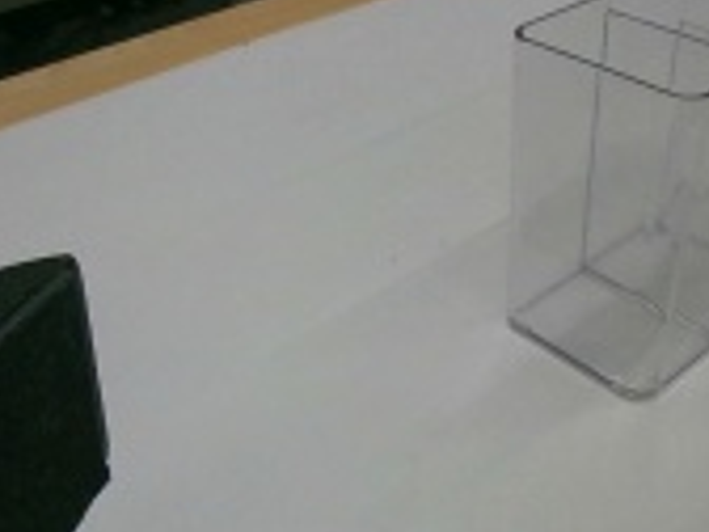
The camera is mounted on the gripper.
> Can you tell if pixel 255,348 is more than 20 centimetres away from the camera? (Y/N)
Y
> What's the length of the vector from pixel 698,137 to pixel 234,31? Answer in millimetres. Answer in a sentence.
A string stretched from pixel 698,137 to pixel 234,31 would measure 420 millimetres.
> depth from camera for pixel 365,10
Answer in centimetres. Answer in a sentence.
The range from the camera to pixel 365,10 is 55.6 centimetres.
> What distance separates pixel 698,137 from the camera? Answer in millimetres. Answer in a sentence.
Pixel 698,137 lies at roughly 223 millimetres from the camera.
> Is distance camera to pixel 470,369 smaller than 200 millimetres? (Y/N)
N
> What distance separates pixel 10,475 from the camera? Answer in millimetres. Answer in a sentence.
Along the camera's viewing axis, pixel 10,475 is 79 millimetres out.
